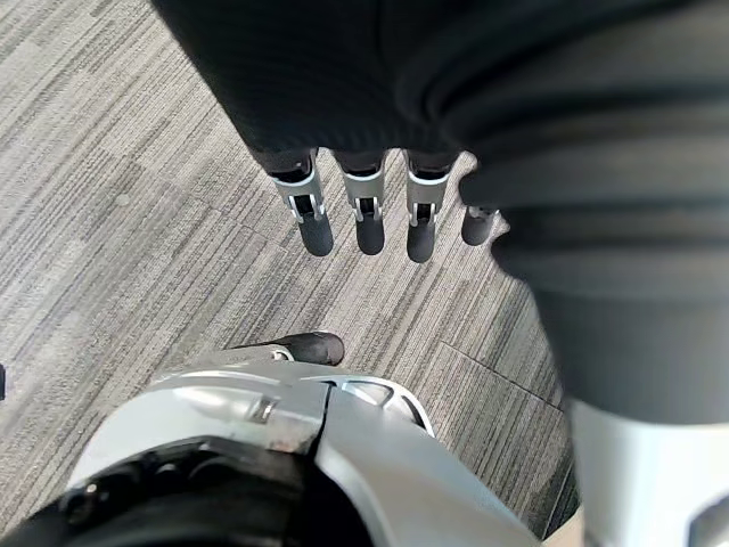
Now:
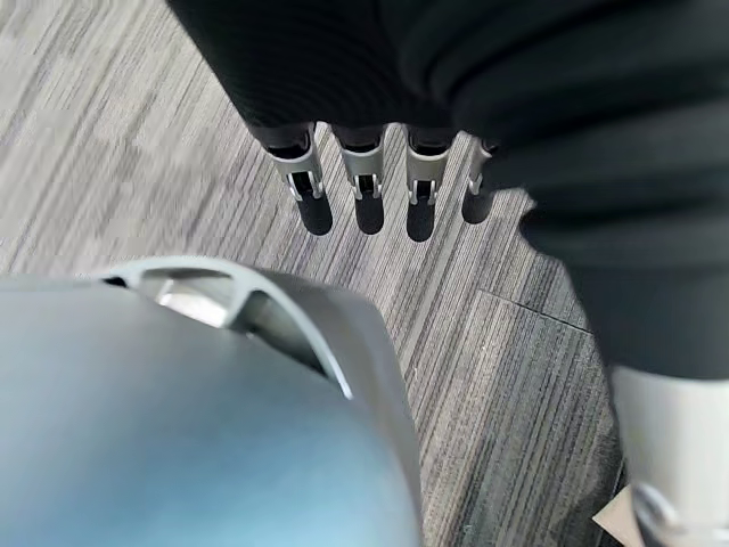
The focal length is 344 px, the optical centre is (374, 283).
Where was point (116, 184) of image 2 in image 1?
[113, 194]
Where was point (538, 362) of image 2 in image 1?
[485, 416]
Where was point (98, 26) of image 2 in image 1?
[125, 49]
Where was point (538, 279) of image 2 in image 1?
[494, 339]
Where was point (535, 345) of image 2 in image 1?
[485, 400]
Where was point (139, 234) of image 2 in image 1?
[126, 245]
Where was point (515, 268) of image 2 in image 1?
[475, 326]
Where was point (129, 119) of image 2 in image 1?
[138, 137]
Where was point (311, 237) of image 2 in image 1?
[294, 272]
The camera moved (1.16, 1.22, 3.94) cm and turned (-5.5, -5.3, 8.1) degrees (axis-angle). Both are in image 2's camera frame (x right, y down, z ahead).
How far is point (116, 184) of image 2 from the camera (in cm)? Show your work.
Same point in image 1: (113, 194)
Lens distortion: small
With the camera's turn undone = (113, 194) rotated by (5.5, 5.3, -8.1) degrees = (143, 199)
Parallax in x = 143 - 116 = 27 px
Pixels from centre = 143 - 374 = -231 px
Depth = (focal length * move right - pixels from centre * move ahead) / parallax = (344 * 1.16 - (-231) * 3.94) / 27 = (399.04 - (-910.14)) / 27 = 1309.18 / 27 = 48.5 cm
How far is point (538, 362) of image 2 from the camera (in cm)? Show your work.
Same point in image 1: (485, 416)
Lens distortion: small
With the camera's turn undone = (485, 416) rotated by (5.5, 5.3, -8.1) degrees = (533, 364)
Parallax in x = 533 - 538 = -5 px, too small to triangulate
Estimated depth ~ 51.2 cm
